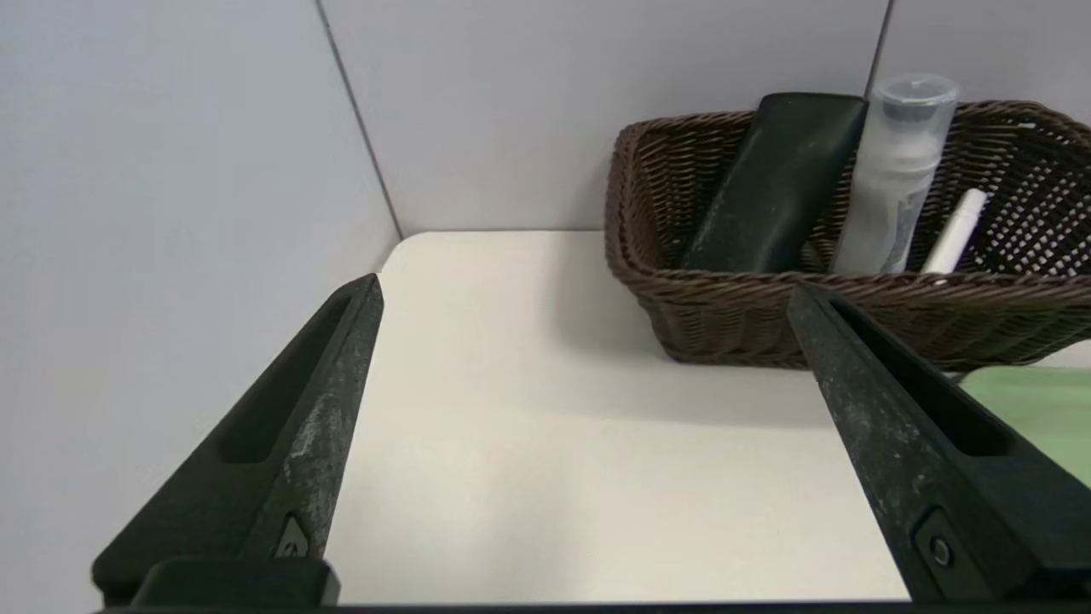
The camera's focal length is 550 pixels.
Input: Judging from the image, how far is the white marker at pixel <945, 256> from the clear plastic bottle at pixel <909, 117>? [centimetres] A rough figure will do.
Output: About 12cm.
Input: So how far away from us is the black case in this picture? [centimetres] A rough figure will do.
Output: About 36cm.
